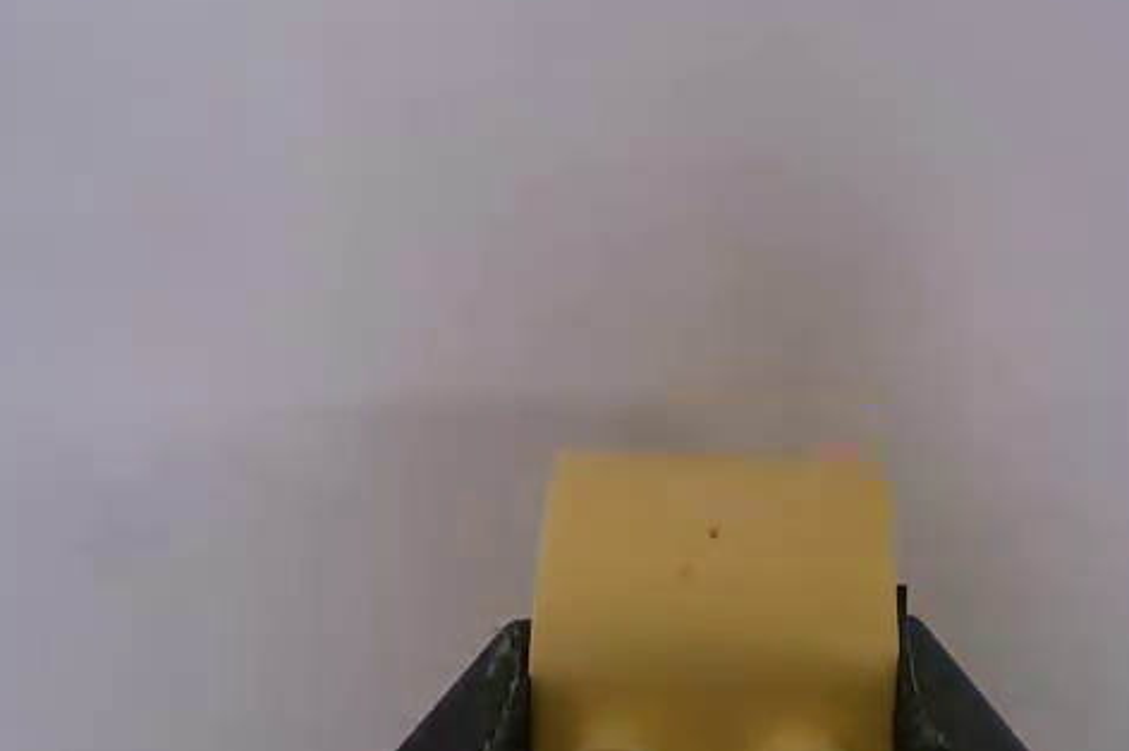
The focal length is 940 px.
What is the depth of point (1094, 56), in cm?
11.8
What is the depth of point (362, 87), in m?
0.13
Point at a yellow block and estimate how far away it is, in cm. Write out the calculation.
Location: (711, 656)
Opposite edges: (534, 678), (893, 678)
Apparent span = 893 - 534 = 359 px
Real span ~ 3.1 cm
Depth = focal length * real span / apparent span = 940 * 3.1 / 359 = 8.1 cm
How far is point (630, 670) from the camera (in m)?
0.08
